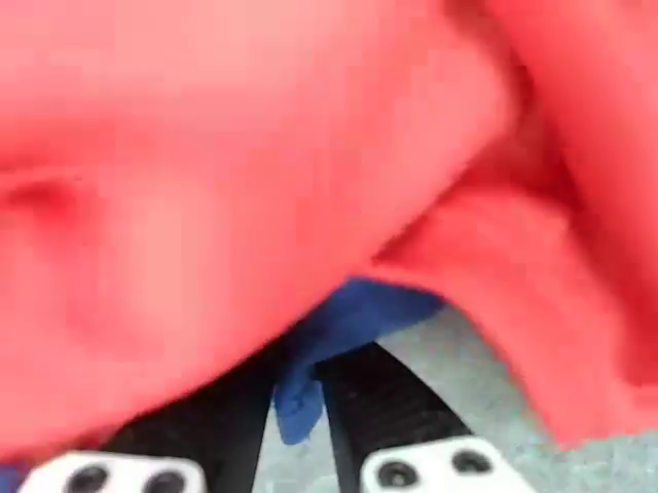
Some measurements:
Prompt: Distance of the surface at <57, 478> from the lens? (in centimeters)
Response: 7.0 centimeters

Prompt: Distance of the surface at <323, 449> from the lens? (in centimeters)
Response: 14.4 centimeters

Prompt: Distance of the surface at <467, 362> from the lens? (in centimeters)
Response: 13.8 centimeters

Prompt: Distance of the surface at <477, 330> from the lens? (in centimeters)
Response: 13.6 centimeters

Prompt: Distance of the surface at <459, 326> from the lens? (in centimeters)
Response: 13.5 centimeters

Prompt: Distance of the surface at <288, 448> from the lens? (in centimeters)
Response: 14.5 centimeters

